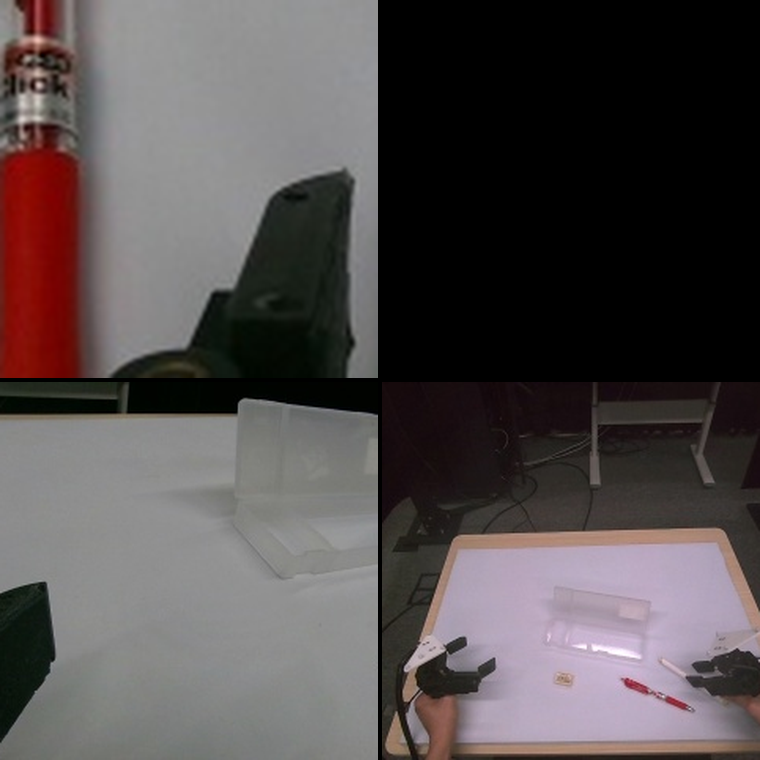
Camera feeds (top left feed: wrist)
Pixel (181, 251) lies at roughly 13.6 centimeters from the camera.
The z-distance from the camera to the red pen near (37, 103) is 13.9 centimeters.
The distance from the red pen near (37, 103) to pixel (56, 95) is 0.3 centimeters.
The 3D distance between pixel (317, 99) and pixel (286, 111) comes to 0.5 centimeters.
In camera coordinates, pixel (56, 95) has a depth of 14.0 centimeters.
